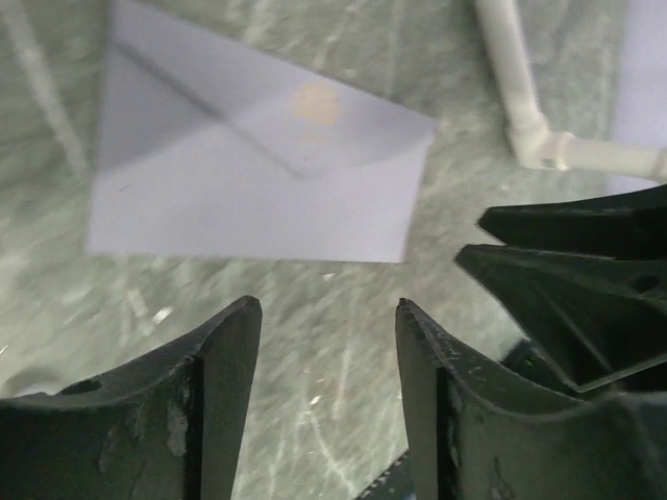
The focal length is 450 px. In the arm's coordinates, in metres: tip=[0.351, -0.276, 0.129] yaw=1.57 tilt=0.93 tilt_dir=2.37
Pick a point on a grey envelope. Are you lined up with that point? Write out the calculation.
Grey envelope: at (262, 160)
Going straight down, the gripper lands at: (179, 241)
Error right in the image: about 0.049 m
Error up in the image: about 0.038 m
Image right, in the arm's axes = (cos(yaw), sin(yaw)) = (cos(1.57), sin(1.57)) = (0.001, 1.000)
Image up, in the arm's axes = (-sin(yaw), cos(yaw)) = (-1.000, 0.001)
Move = error right * image right + error up * image up = 0.049 * (0.001, 1.000) + 0.038 * (-1.000, 0.001) = (-0.038, 0.049) m
New position = tip + move = (0.351, -0.276) + (-0.038, 0.049) = (0.313, -0.227) m
Length of the move = sqrt((-0.038)^2 + 0.049^2) = 0.062 m
Lined up (within 0.02 m)? 0.062 >= 0.02, so no
